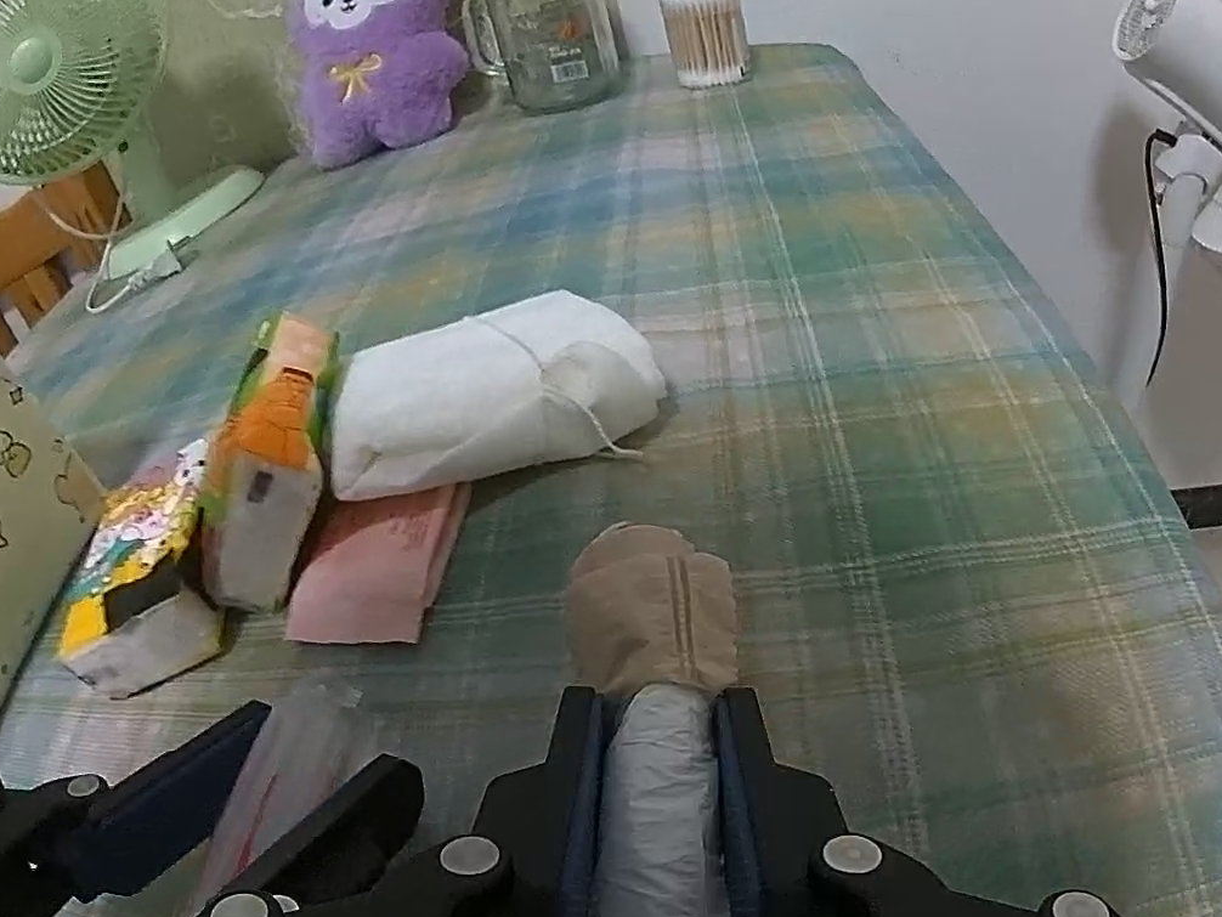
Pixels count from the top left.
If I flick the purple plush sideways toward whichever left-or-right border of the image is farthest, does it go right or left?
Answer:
right
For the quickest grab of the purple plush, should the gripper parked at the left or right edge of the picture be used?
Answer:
left
